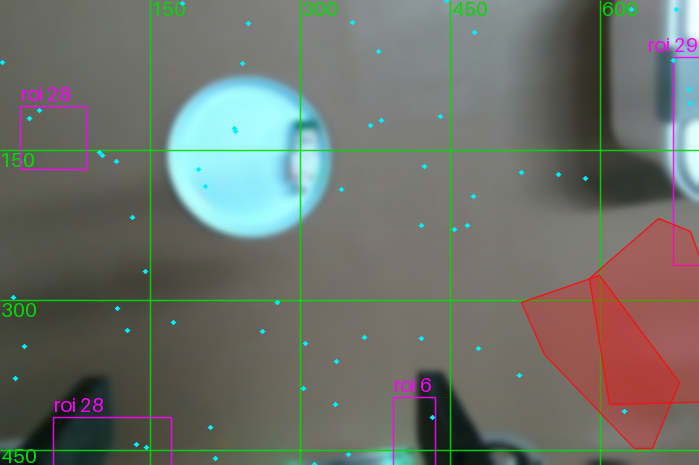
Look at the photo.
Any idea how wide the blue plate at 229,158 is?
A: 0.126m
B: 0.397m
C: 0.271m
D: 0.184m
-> D
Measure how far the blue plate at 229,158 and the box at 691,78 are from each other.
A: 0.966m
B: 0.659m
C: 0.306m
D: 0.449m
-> D
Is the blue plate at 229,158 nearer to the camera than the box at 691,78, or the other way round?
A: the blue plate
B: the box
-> B
